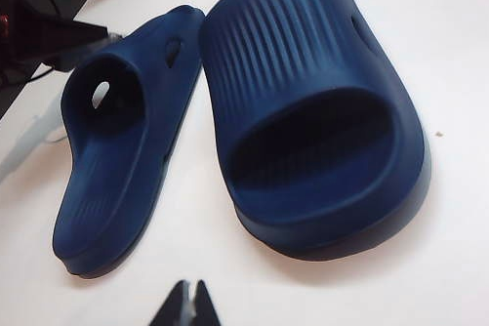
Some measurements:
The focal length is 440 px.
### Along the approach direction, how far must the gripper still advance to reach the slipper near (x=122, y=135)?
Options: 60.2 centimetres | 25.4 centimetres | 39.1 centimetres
25.4 centimetres

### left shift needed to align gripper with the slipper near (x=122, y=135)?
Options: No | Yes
Yes

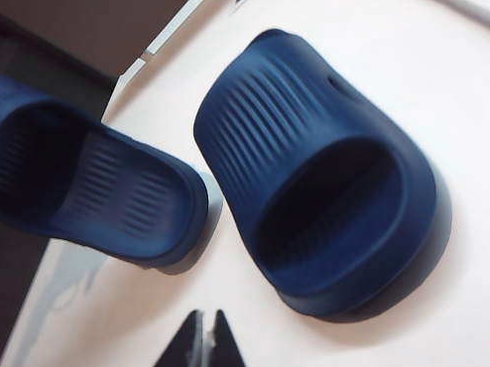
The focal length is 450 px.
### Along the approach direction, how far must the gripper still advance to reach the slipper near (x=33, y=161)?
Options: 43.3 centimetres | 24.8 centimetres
24.8 centimetres

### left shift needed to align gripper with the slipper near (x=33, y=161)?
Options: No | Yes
Yes

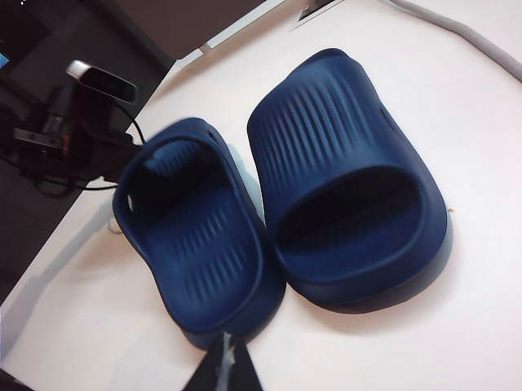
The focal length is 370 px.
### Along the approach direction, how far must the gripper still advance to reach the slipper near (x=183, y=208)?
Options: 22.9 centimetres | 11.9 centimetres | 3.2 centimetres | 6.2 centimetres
22.9 centimetres

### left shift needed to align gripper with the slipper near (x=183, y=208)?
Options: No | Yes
Yes

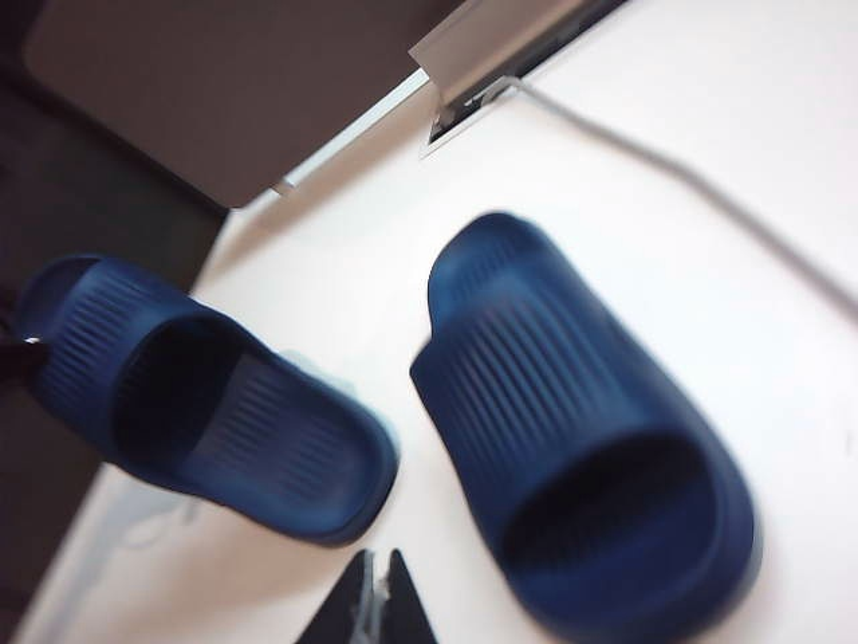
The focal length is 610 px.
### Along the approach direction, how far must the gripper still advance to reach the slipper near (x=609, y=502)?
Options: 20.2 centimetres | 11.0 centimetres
11.0 centimetres

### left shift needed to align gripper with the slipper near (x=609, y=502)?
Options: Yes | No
No

